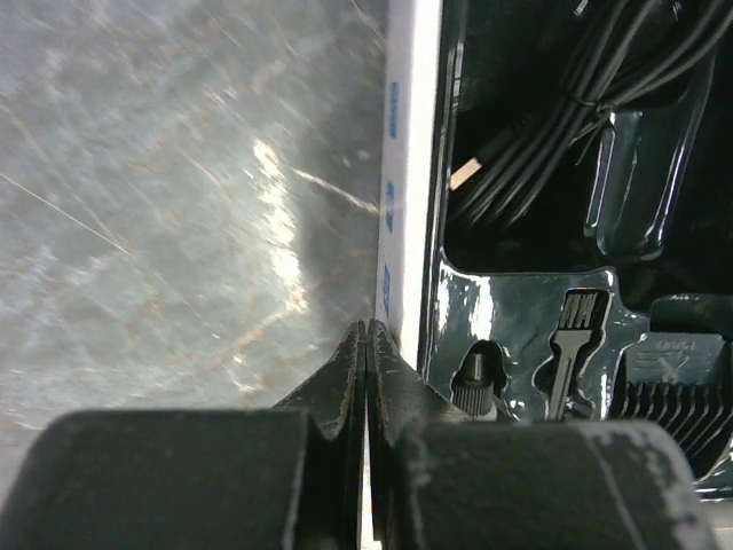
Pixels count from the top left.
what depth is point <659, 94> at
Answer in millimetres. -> Roughly 155 millimetres from the viewpoint.
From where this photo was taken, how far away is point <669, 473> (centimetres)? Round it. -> Looks like 3 centimetres.
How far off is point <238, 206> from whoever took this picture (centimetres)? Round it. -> Point <238, 206> sits about 17 centimetres away.
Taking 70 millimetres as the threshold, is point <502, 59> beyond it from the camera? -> yes
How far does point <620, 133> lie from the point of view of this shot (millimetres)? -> I'd say 159 millimetres.
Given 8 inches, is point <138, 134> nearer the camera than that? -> yes
